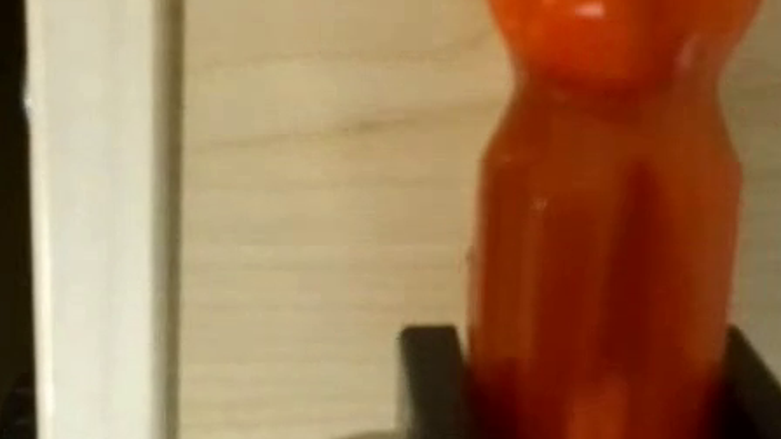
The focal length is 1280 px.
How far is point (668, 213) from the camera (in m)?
0.136
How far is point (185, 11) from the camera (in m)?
0.163
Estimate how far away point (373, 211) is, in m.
0.175
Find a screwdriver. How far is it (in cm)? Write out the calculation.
Position in the image: (611, 175)
Edges: (493, 136), (737, 161)
Size in pixels = √((737 − 493)² + (161 − 136)²) = 245 px
Physical size ≈ 2.7 cm
Depth = focal length × physical size ÷ size in pixels = 1280 × 2.7 ÷ 245 = 14.1 cm
